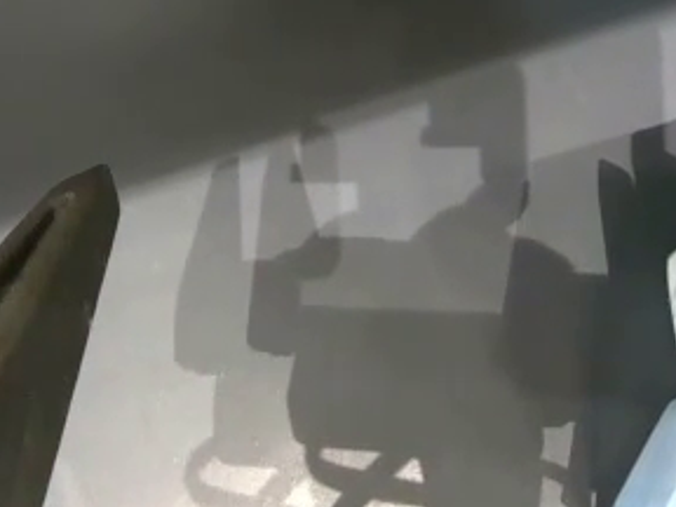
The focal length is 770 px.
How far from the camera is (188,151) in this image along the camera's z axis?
23.4 centimetres

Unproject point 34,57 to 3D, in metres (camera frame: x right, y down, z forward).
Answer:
(-0.098, -0.064, 0.252)

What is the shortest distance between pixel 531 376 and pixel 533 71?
85 mm

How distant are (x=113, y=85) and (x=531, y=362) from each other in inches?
5.98

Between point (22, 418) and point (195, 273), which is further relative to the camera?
point (195, 273)

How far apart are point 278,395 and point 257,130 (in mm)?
78

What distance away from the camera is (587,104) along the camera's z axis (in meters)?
0.211

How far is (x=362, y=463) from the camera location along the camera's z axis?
0.668 feet

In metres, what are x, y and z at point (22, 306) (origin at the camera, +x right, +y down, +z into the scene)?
(-0.039, 0.007, 0.098)

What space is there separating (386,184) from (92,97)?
9.9 cm

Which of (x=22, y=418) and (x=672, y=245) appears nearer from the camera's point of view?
(x=22, y=418)

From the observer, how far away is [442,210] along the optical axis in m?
0.214

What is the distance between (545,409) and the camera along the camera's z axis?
0.198m

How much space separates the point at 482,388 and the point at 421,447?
22 mm

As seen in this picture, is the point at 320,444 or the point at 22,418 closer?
the point at 22,418

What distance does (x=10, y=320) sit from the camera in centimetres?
9.6

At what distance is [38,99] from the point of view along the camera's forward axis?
24.9cm

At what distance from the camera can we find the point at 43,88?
9.82 inches

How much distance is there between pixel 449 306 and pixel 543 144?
5.2 centimetres

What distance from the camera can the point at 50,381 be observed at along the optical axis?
0.105 meters

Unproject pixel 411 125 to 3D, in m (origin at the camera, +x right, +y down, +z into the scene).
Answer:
(0.022, -0.037, 0.222)
